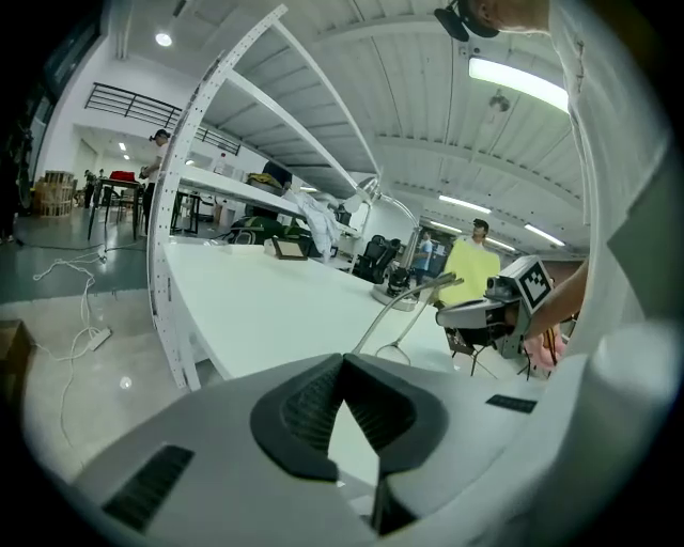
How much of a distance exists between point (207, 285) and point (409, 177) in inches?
176.05

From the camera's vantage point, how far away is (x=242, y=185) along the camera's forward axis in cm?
56.0

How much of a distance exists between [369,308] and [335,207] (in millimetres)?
1392

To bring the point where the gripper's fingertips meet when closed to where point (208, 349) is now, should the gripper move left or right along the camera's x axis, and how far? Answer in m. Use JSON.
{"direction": "left", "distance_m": 0.156}

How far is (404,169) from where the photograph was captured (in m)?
3.18

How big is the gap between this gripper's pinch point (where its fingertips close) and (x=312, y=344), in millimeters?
121

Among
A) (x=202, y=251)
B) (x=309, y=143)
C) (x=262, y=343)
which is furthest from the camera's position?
(x=309, y=143)

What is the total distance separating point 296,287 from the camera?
0.40 metres

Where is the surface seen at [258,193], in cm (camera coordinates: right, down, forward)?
(-36.9, -35.1, 64.2)

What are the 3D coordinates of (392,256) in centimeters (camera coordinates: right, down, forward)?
(87.7, -24.0, 259.4)

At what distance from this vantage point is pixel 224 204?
4048 mm

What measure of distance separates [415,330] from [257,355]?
0.33m

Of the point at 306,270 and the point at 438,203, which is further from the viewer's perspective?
the point at 438,203

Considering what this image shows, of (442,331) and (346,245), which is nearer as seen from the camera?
(442,331)

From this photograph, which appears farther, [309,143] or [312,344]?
[309,143]

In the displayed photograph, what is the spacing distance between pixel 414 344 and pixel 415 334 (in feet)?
0.15

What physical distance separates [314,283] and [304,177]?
1455 millimetres

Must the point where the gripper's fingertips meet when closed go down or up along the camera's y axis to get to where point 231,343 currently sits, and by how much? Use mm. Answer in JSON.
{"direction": "down", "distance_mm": 32}

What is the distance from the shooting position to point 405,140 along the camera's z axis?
2.13 m

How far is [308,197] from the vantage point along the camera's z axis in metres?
1.18

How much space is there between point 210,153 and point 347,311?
6161 mm

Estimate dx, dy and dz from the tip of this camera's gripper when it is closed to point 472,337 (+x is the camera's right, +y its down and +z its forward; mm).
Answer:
(198, 49, 88)

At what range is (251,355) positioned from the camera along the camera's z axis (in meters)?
0.16

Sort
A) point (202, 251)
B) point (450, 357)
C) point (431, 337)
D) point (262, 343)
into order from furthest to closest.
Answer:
1. point (202, 251)
2. point (431, 337)
3. point (450, 357)
4. point (262, 343)

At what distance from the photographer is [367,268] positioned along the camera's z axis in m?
2.71

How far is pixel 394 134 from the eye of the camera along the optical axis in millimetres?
2127

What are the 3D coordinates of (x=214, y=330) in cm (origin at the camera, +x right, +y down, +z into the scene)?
(-15.8, 7.5, 16.6)
